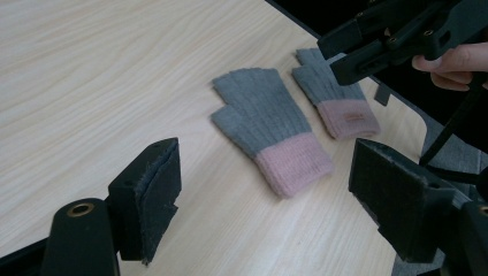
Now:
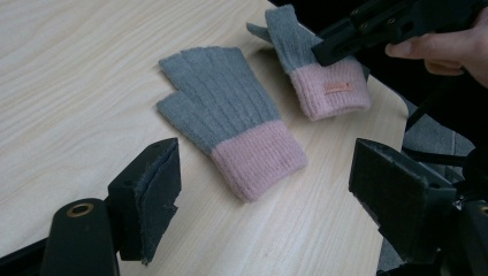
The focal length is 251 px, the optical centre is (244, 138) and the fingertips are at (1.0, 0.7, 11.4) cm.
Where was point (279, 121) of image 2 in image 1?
[310, 133]
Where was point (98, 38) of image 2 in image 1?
[164, 59]
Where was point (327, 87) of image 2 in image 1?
[347, 116]
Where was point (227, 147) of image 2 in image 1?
[269, 153]
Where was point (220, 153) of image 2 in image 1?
[264, 157]
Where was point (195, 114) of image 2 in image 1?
[242, 124]
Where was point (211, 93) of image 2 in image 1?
[254, 108]
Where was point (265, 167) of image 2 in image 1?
[299, 170]
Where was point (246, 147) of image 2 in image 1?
[284, 153]
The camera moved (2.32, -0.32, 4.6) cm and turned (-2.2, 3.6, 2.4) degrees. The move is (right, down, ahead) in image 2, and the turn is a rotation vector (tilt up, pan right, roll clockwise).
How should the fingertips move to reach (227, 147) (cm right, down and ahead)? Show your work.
Same point in image 1: (269, 153)
Lens distortion: small
Corrected for the turn = (269, 153) rotated by (2.2, -3.6, -2.4) degrees = (254, 143)
Disparity in x = 254 − 227 = 27 px
Pixels from centre = 254 − 244 = 10 px
Depth = (focal length × move right − pixels from centre × move ahead) / disparity = (251 × 2.32 − 10 × 4.6) / 27 = (582.32 − 46) / 27 = 536.32 / 27 = 19.9 cm
Right of the camera = (x − centre x) × depth / focal length = (227 − 244) × 19.9 / 251 = -1.3 cm
Down from the camera = (y − centre y) × depth / focal length = (147 − 138) × 19.9 / 251 = 0.7 cm
Offset = (right, down, depth) − fingertips = (-1.3, 0.7, 19.9) − (1.0, 0.7, 11.4) = (-2.3, 0.0, 8.5) cm
Would closing now pinch that exact spot? no
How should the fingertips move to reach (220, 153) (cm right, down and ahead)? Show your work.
Same point in image 1: (264, 157)
Lens distortion: small
Corrected for the turn = (264, 157) rotated by (2.2, -3.6, -2.4) degrees = (249, 147)
Disparity in x = 249 − 220 = 29 px
Pixels from centre = 249 − 244 = 5 px
Depth = (focal length × move right − pixels from centre × move ahead) / disparity = (251 × 2.32 − 5 × 4.6) / 29 = (582.32 − 23) / 29 = 559.32 / 29 = 19.3 cm
Right of the camera = (x − centre x) × depth / focal length = (220 − 244) × 19.3 / 251 = -1.8 cm
Down from the camera = (y − centre y) × depth / focal length = (153 − 138) × 19.3 / 251 = 1.2 cm
Offset = (right, down, depth) − fingertips = (-1.8, 1.2, 19.3) − (1.0, 0.7, 11.4) = (-2.8, 0.5, 7.9) cm
Would closing now pinch that exact spot? no
